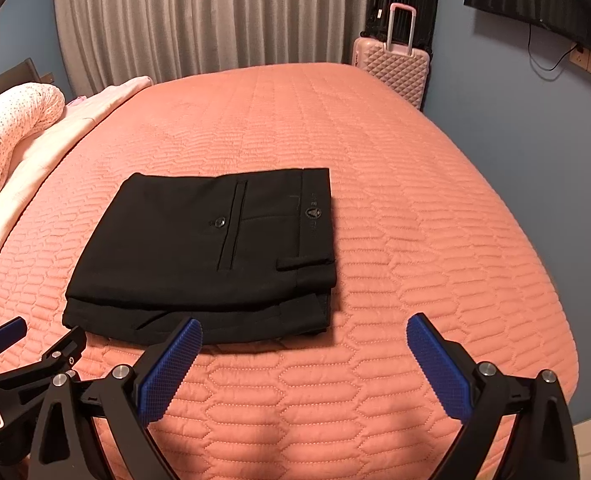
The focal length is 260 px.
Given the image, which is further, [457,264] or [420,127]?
[420,127]

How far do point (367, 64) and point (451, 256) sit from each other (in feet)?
4.285

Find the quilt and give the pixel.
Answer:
(428,241)

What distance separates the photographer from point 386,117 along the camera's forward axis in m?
0.584

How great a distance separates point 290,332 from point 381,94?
81.3cm

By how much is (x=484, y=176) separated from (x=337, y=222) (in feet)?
3.452

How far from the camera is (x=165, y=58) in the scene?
1270 millimetres

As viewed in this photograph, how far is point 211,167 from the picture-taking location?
1.388 feet

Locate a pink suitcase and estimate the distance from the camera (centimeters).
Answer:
(394,67), 112.1 centimeters

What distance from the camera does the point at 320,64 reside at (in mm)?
1005

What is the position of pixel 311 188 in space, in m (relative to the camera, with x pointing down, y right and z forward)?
(-0.061, 0.019, 0.301)

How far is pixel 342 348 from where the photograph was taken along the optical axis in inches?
8.68

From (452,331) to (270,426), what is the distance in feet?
0.669

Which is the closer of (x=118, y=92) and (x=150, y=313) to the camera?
(x=150, y=313)

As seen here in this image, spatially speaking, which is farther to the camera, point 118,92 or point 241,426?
point 118,92

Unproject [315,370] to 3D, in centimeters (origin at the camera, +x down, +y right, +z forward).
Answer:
(11.6, 1.8, 20.8)

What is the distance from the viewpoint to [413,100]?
1.266 meters

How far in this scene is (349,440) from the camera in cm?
16.2

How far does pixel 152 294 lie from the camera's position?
220 millimetres
